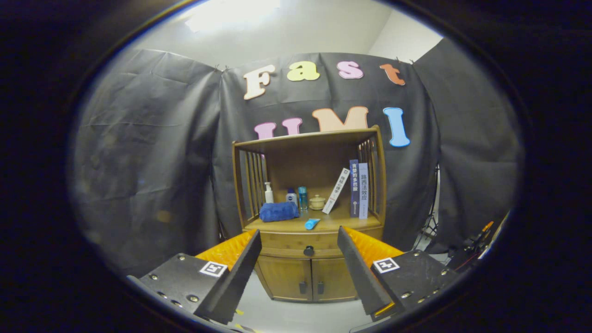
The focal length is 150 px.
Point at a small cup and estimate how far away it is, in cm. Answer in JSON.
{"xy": [317, 201], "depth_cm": 74.3}
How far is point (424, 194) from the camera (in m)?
0.82
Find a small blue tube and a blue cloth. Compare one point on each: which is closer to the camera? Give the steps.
Small blue tube: at (313, 221), depth ~ 55.0 cm
Blue cloth: at (282, 211), depth ~ 64.3 cm
Comparison: 55.0 < 64.3
Answer: small blue tube
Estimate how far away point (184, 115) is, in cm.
63.3
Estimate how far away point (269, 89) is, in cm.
89.1
